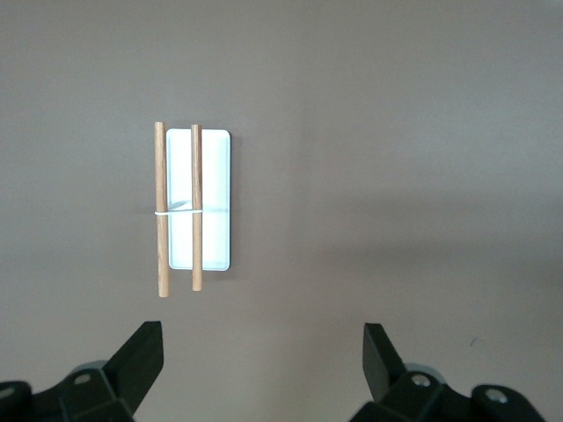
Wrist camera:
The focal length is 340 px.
1. left or right to line up w/ the rack located at (209, 199)?
left
2. Teleop check — nudging the hand 20 centimetres forward, would it still be short of the rack located at (209, 199)?
Yes
